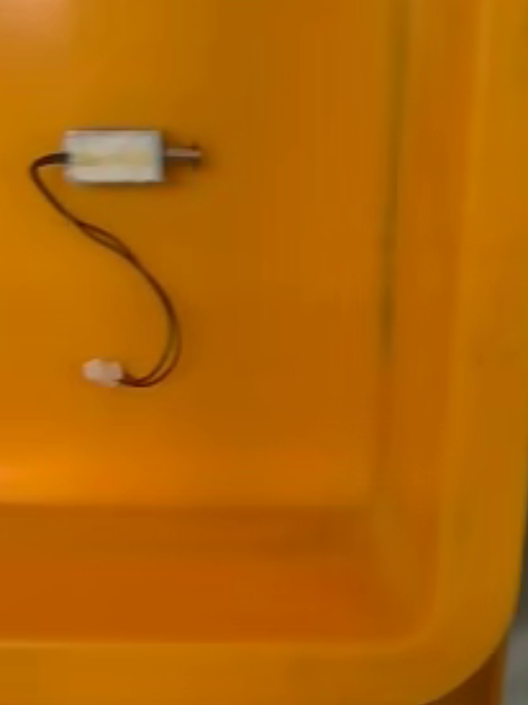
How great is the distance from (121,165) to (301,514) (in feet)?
0.311

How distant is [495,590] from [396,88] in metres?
0.116

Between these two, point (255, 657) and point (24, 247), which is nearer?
point (255, 657)

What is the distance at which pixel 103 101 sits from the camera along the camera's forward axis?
0.239m

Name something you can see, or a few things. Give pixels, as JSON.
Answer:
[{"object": "black wire", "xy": [137, 262]}]

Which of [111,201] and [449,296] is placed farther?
[111,201]

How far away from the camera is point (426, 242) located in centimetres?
21.2

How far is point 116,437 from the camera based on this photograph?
0.254 metres

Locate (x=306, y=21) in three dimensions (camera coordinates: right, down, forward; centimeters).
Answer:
(1.0, -7.2, 23.5)

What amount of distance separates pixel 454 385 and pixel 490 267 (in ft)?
0.071

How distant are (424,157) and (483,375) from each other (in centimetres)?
6.0

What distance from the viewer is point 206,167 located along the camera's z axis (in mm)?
242

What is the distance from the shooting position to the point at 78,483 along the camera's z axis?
25.6 cm

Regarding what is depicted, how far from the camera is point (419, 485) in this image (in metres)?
0.208

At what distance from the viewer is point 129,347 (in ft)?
0.818

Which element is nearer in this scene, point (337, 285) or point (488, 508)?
point (488, 508)

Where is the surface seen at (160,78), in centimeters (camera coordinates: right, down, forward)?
(-2.3, -6.0, 23.8)

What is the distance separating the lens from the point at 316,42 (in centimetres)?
23.6
